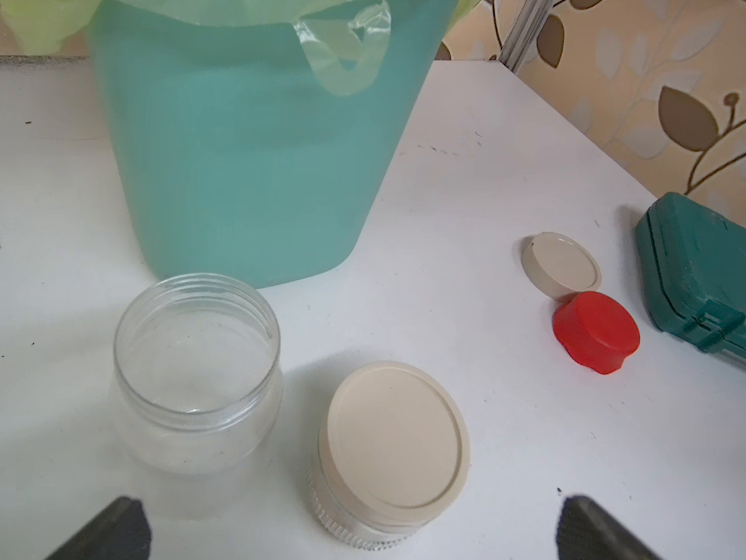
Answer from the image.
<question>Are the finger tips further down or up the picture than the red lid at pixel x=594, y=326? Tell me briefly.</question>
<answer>In the picture, the finger tips appear further down.</answer>
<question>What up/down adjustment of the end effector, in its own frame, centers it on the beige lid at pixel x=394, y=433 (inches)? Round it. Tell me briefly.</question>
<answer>Move 3 in down.</answer>
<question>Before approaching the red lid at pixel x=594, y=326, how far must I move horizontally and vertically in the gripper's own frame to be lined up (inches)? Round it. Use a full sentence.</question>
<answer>Move the gripper 8 in to the right and 4 in down.</answer>
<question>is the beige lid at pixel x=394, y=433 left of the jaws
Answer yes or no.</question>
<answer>No.</answer>
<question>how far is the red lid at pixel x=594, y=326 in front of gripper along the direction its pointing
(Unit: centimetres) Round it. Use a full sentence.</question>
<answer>Measured along the approach axis, the fingertips are short of the red lid at pixel x=594, y=326 by 25 cm.</answer>
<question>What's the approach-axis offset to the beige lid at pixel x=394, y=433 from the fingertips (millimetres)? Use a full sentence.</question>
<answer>The gripper's remaining advance to be level with the beige lid at pixel x=394, y=433 is 100 mm.</answer>
